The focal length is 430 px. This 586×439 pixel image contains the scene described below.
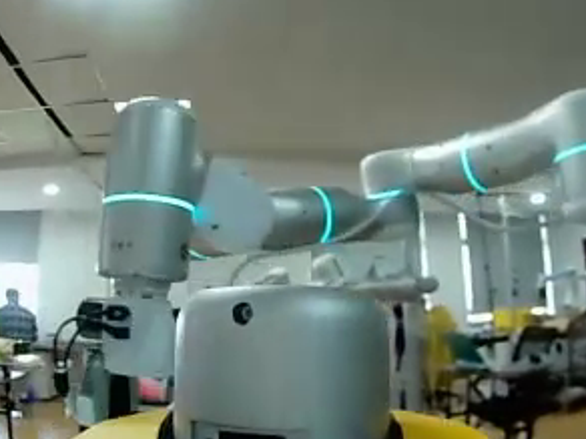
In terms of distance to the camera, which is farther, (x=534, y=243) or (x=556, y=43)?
(x=534, y=243)

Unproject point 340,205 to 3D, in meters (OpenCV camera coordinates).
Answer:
(0.077, -0.023, 0.693)

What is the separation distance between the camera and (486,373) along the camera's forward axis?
6.266ft

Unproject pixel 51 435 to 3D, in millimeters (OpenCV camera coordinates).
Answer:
(-2092, 1859, 2891)

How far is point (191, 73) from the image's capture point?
8.914 feet

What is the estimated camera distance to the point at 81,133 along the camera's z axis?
3394mm

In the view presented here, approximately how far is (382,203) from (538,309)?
488.0 centimetres

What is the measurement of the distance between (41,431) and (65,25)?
3306 mm

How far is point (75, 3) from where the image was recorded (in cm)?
187.3

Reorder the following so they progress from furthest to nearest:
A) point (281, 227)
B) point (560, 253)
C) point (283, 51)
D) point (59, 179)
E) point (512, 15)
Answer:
point (560, 253), point (59, 179), point (283, 51), point (512, 15), point (281, 227)

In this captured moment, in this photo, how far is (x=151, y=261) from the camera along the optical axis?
382mm

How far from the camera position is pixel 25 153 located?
11.837ft

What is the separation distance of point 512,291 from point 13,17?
5.259 meters

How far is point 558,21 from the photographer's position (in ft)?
6.777

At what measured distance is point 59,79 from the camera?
2552 millimetres

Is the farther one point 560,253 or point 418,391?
point 560,253

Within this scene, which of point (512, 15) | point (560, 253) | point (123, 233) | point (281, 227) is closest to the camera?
point (123, 233)

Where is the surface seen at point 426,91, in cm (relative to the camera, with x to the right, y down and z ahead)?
(101.3, -98.2, 302.5)

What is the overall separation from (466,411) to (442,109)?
2335 mm

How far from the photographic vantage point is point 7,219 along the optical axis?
4.437m

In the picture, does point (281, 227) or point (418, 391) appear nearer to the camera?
point (281, 227)

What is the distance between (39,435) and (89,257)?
2.282 m

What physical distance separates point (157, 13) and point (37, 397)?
15.143 ft
